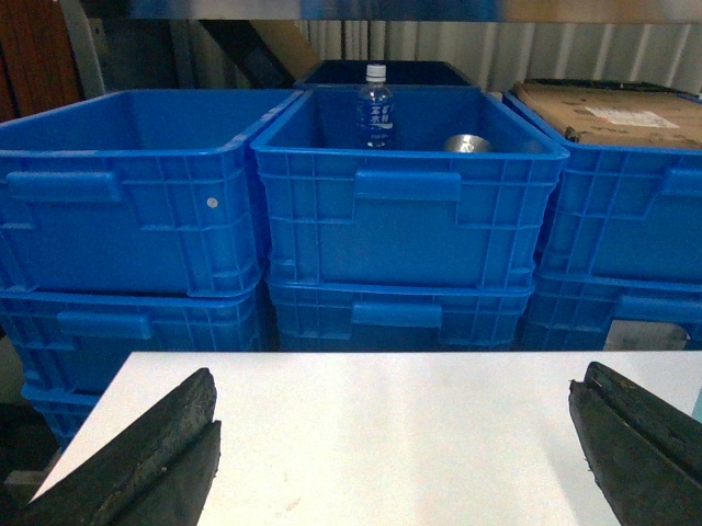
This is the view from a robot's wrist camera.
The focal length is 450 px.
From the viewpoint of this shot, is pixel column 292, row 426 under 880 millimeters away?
yes
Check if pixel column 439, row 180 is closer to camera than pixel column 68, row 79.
yes
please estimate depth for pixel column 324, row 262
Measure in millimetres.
about 498 millimeters
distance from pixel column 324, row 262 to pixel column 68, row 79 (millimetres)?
about 644 millimeters
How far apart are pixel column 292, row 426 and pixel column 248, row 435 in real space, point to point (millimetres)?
about 39 millimeters
